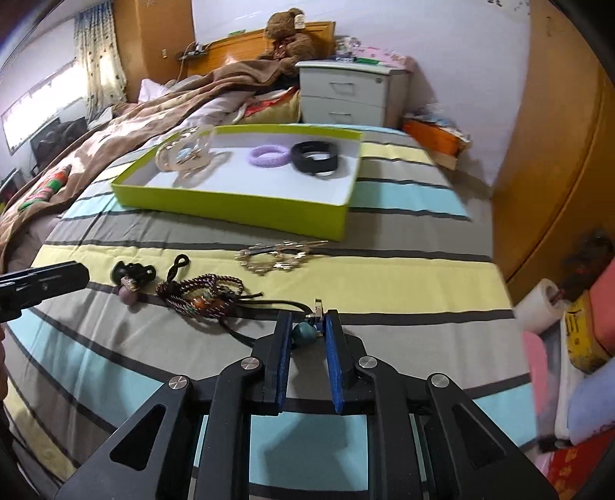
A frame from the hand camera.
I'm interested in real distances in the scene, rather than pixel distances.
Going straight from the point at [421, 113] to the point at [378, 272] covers 1.230 meters.
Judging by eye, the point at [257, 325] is 0.135 meters from the camera.
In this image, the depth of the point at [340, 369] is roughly 0.074 meters.
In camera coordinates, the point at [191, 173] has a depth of 0.253 meters.
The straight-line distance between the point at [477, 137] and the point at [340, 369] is 1.414 meters.
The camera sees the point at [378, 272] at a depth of 0.156 meters.
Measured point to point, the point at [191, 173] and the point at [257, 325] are 0.217 meters apart.
